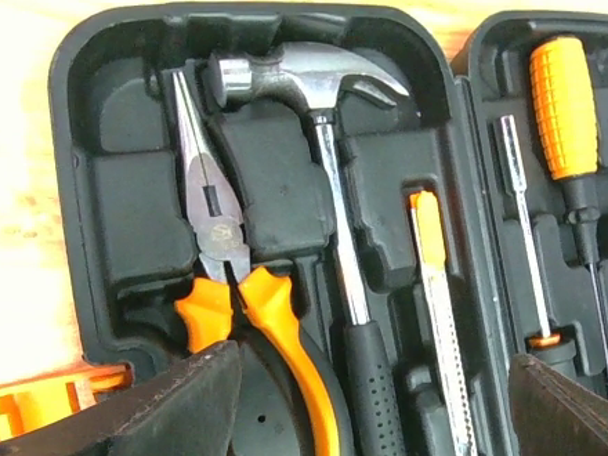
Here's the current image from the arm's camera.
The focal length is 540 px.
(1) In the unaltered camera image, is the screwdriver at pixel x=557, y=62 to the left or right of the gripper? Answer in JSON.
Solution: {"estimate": "right"}
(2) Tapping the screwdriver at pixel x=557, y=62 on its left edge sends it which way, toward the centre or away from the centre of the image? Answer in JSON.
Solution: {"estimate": "away from the centre"}
